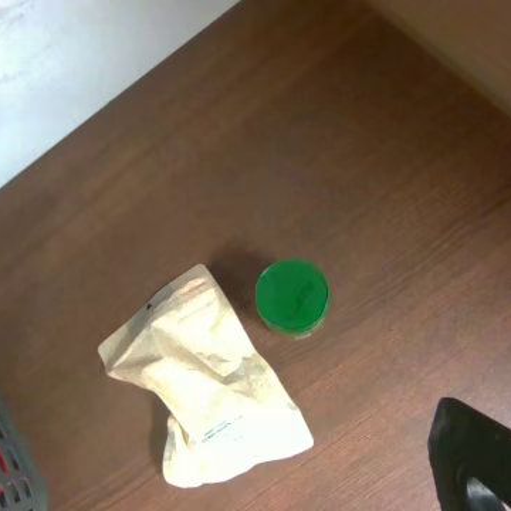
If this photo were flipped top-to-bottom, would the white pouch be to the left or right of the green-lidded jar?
Left

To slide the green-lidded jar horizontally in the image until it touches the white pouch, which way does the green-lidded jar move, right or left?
Left

